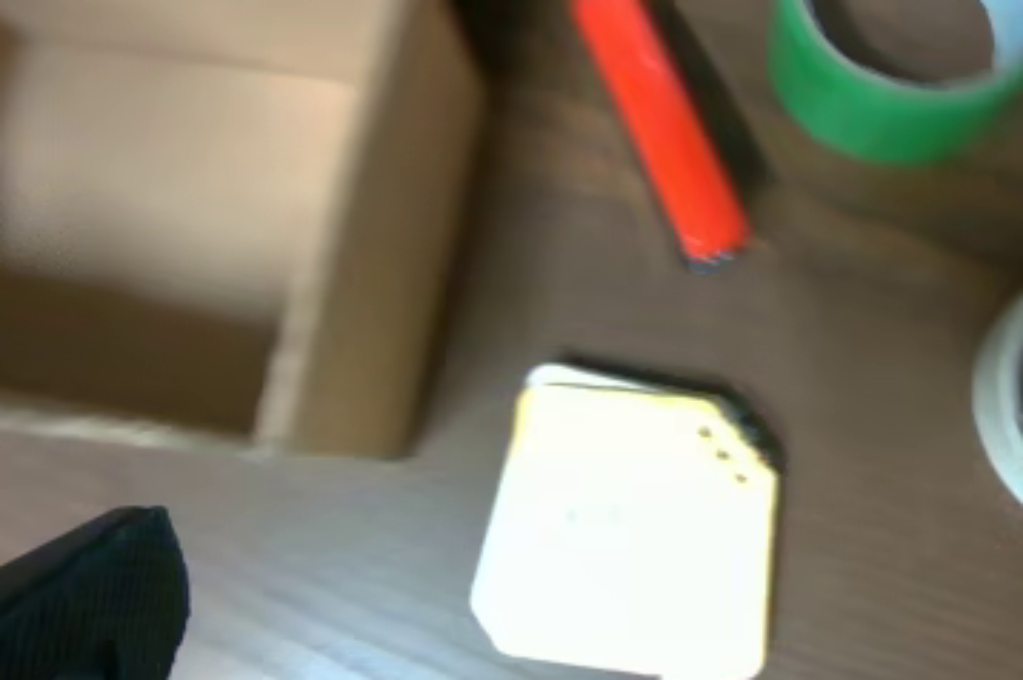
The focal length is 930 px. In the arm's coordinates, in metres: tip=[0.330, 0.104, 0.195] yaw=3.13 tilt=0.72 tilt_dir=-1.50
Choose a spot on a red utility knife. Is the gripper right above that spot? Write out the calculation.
Red utility knife: at (632, 55)
Where the gripper would land: (664, 536)
Gap right in the picture ≈ -0.010 m
Gap up in the picture ≈ 0.148 m
Picture right, in the arm's axes = (cos(yaw), sin(yaw)) = (cos(3.13), sin(3.13)) = (-1.000, 0.012)
Picture up, in the arm's axes = (-sin(yaw), cos(yaw)) = (-0.012, -1.000)
Move = gap right * picture right + gap up * picture up = -0.010 * (-1.000, 0.012) + 0.148 * (-0.012, -1.000) = (0.008, -0.148) m
Target = tip + move = (0.330, 0.104) + (0.008, -0.148) = (0.338, -0.044) m
Length of the move = sqrt(0.008^2 + (-0.148)^2) = 0.148 m
Lined up (within 0.02 m)? 0.148 >= 0.02, so no
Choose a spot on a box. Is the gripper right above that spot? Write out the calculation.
Box: at (98, 87)
Where the gripper would land: (664, 536)
Gap right in the picture ≈ -0.212 m
Gap up in the picture ≈ 0.158 m
Picture right, in the arm's axes = (cos(yaw), sin(yaw)) = (cos(3.13), sin(3.13)) = (-1.000, 0.012)
Picture up, in the arm's axes = (-sin(yaw), cos(yaw)) = (-0.012, -1.000)
Move = gap right * picture right + gap up * picture up = -0.212 * (-1.000, 0.012) + 0.158 * (-0.012, -1.000) = (0.210, -0.161) m
Target = tip + move = (0.330, 0.104) + (0.210, -0.161) = (0.540, -0.057) m
Length of the move = sqrt(0.210^2 + (-0.161)^2) = 0.265 m
Lined up (within 0.02 m)? 0.265 >= 0.02, so no
